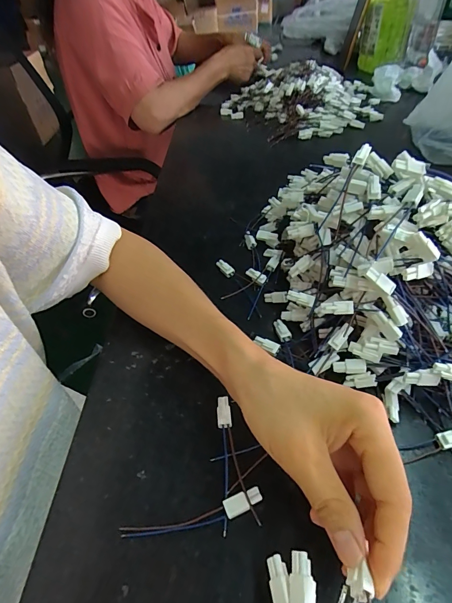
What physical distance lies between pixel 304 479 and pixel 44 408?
0.718ft

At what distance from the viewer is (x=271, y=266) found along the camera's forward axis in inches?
15.41

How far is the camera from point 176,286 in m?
0.295

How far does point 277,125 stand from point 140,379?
23.14 inches

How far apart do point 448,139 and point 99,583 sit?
2.182 feet

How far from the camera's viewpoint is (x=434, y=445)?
25.3 cm

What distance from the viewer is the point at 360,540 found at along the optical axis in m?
0.169

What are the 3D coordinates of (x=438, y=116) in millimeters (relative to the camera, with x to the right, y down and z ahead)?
(316, -274, 520)

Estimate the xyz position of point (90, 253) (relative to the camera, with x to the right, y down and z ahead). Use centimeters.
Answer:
(-12.2, -4.3, 31.5)

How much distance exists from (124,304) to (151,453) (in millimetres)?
143

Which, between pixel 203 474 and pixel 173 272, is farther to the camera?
pixel 173 272

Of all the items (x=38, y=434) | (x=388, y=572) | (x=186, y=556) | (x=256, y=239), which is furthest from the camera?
(x=256, y=239)

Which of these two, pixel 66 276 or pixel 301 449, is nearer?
pixel 301 449

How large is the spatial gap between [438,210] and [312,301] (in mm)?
118

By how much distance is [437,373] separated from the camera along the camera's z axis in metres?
0.252

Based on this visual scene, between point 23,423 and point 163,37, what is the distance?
1.129 metres

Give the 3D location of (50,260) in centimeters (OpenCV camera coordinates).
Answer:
(-14.5, -3.4, 29.0)

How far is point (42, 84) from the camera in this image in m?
1.147

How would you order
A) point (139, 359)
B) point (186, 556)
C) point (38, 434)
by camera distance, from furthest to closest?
point (139, 359), point (38, 434), point (186, 556)

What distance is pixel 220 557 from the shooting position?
0.218m

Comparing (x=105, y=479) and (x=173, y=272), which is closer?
(x=105, y=479)

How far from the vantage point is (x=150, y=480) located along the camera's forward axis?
0.254 metres

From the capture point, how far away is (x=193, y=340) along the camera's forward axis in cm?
26.4
